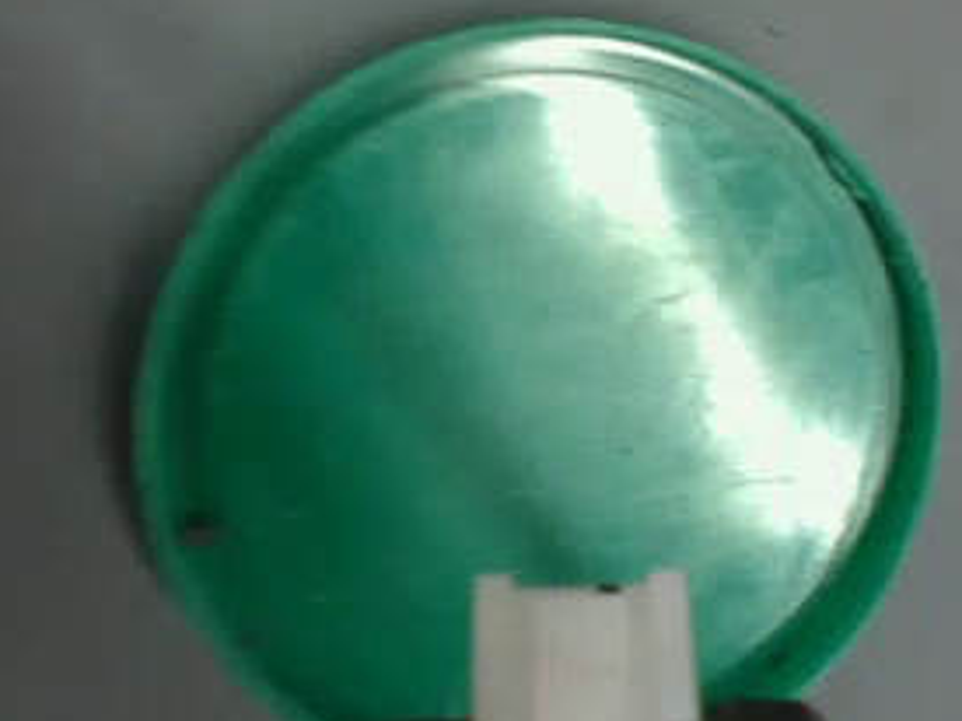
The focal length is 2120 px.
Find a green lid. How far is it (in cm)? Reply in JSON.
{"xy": [550, 309], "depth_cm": 22.5}
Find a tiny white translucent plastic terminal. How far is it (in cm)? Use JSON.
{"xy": [582, 677], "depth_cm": 11.3}
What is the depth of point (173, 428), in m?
0.223
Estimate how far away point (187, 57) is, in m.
0.216
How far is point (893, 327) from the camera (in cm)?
23.1
